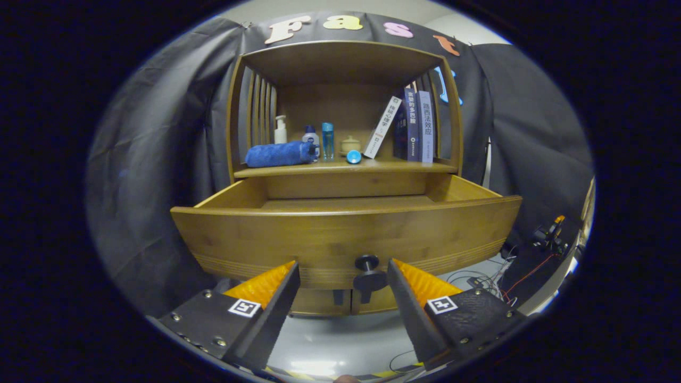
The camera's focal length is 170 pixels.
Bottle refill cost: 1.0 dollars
Camera-to-point located at (393, 166) range? No need to be exact. 366 mm.
What's the depth of the cabinet located at (346, 106) in this frame? No need to be exact. 607 mm.
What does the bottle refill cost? The bottle refill costs 1.0 dollars.
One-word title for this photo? Drawer
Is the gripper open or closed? The gripper is open.
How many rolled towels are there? There is one rolled towel.
